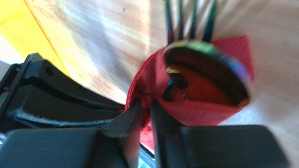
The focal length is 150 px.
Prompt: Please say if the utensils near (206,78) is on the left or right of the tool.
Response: Right

